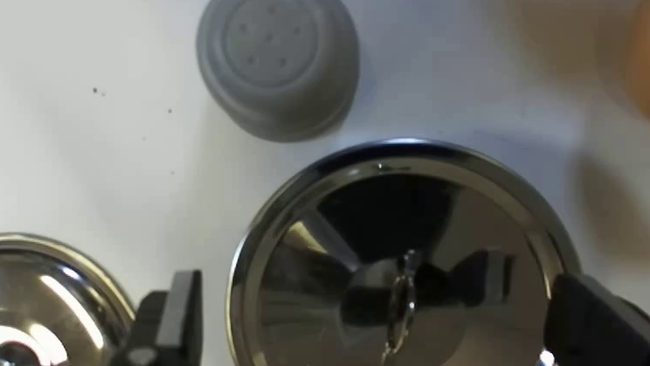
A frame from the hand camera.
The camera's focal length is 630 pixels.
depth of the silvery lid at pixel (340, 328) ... 184 mm.
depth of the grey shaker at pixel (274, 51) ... 131 mm.
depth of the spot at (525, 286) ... 181 mm.
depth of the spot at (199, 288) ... 144 mm.
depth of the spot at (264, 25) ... 130 mm.
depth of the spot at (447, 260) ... 182 mm.
